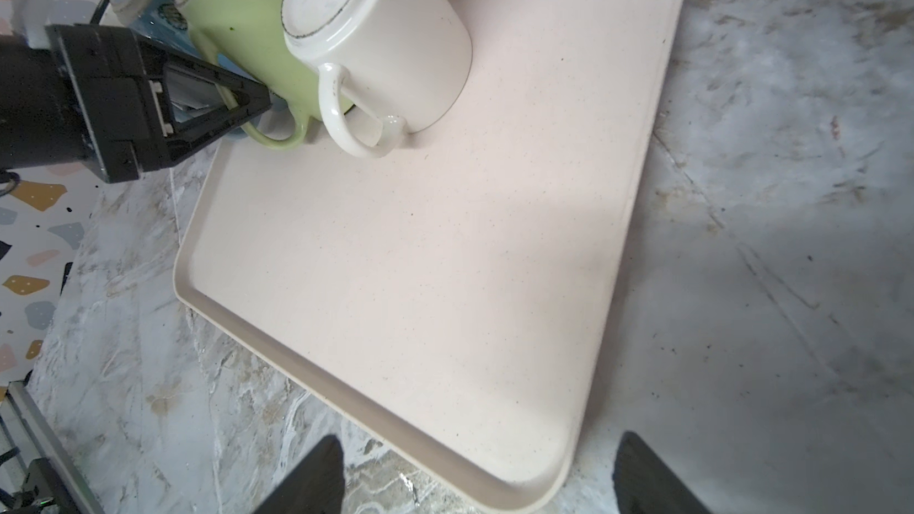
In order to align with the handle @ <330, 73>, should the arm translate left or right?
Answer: Left.
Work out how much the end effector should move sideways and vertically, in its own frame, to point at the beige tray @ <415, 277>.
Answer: Left 4.0 centimeters and down 2.8 centimeters.
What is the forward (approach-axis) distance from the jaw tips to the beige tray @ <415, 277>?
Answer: 12.6 centimeters.
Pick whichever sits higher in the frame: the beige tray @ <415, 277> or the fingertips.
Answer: The beige tray @ <415, 277>.
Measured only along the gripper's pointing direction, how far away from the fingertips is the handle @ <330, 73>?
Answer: 14.4 centimeters.
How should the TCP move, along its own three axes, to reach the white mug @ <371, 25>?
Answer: Left 5.4 centimeters, up 9.5 centimeters and forward 14.3 centimeters.
